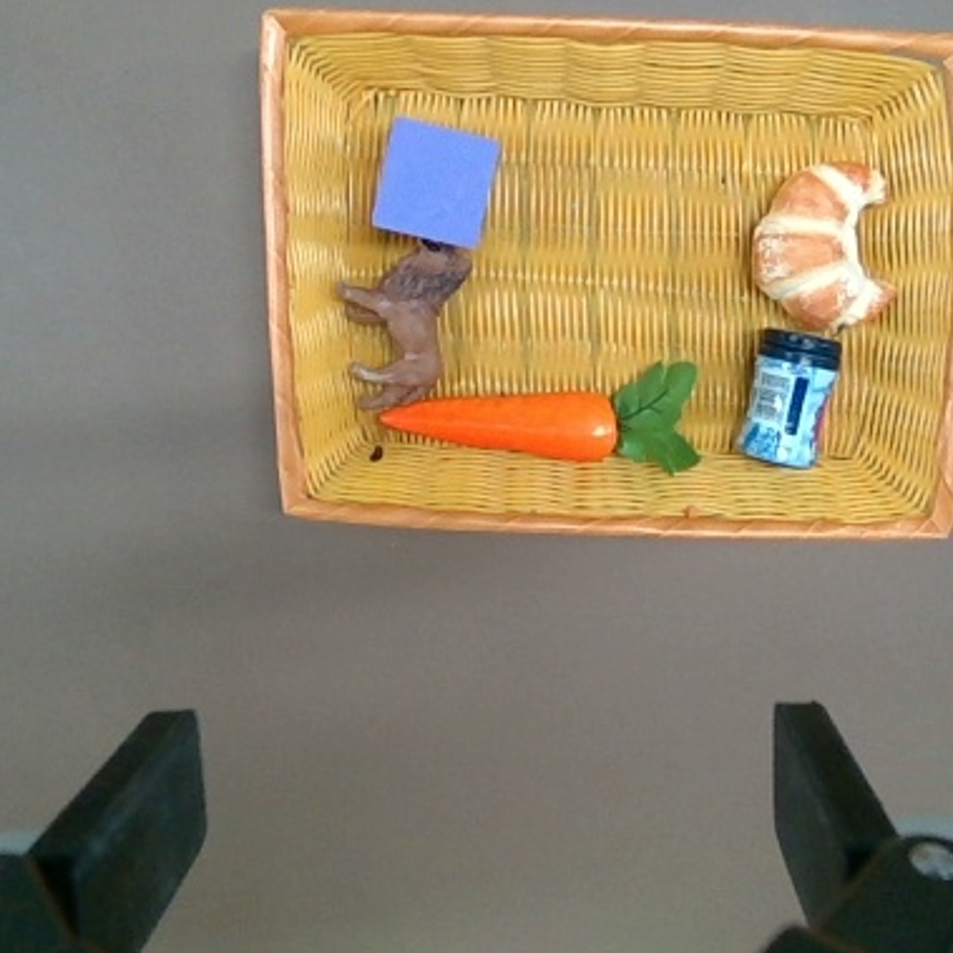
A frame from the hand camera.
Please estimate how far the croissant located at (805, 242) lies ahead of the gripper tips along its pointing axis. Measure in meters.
0.408 m
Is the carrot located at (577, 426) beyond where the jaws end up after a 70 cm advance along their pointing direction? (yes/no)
No
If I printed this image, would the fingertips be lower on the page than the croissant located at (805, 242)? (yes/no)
Yes
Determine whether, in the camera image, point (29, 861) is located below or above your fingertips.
Below
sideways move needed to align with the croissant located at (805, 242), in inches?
Right by 6.2 in
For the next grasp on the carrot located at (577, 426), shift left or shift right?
Right
